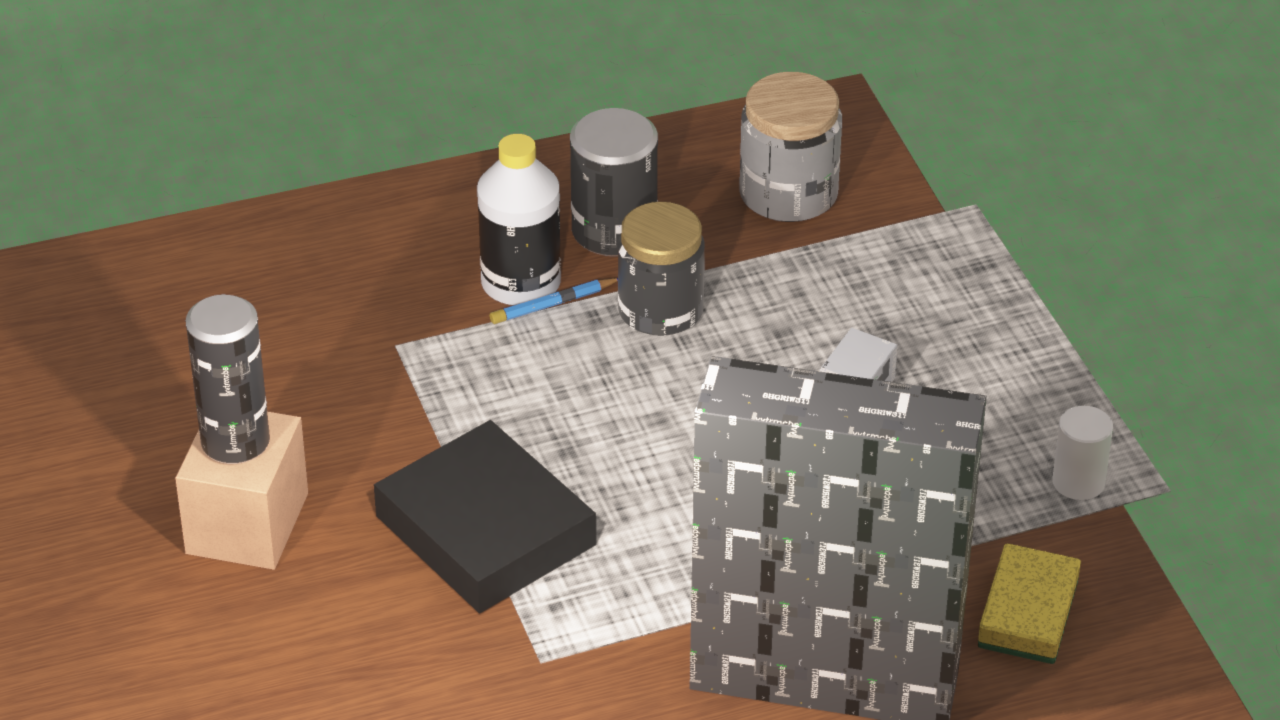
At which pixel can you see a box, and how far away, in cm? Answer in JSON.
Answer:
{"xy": [485, 515], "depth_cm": 254.4}

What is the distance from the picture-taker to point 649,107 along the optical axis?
14.193 feet

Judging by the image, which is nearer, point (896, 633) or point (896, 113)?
point (896, 633)

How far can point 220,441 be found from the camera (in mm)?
2498

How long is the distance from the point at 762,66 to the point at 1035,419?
5.826 ft

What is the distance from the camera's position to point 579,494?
2.613 m

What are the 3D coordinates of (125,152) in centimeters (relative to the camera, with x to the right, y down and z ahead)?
(-66.5, -26.8, 425.6)

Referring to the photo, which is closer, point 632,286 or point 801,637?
point 801,637

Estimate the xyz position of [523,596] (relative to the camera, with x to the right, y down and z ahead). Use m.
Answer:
(-0.090, 0.182, 2.533)

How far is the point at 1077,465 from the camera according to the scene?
2.583 m

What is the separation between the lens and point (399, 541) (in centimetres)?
257.7

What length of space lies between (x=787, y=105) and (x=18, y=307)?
673mm

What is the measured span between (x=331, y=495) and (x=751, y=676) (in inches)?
15.42

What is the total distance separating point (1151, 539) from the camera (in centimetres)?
375.5

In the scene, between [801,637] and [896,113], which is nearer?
[801,637]

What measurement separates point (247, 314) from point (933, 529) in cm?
54.0

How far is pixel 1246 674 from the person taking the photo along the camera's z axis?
11.831ft

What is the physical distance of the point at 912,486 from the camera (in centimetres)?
227.3
